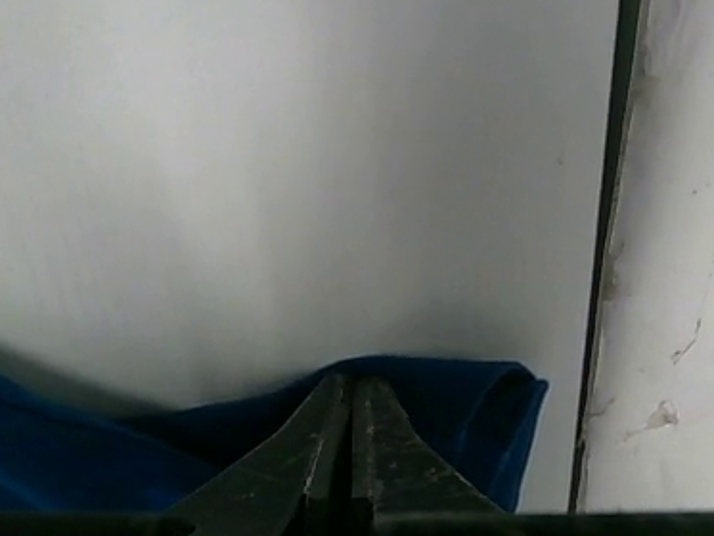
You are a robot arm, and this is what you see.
Query: What's the distance between the surface at (236, 330) and the surface at (383, 491)? Tell me briefly.
Result: It comes to 60 mm.
Query: Which of the two, the surface at (383, 491) or the surface at (548, 2), is further from the camera? Tell me briefly.
Result: The farther one is the surface at (548, 2).
Query: Report the depth value at the surface at (236, 330). Tell me briefly.
Result: 138 mm.
Query: What's the distance from my viewpoint to the surface at (617, 456)? Tell me briefly.
Result: Roughly 178 mm.
Query: Could you check if the surface at (339, 10) is closer to the camera than 300 mm?
Result: Yes
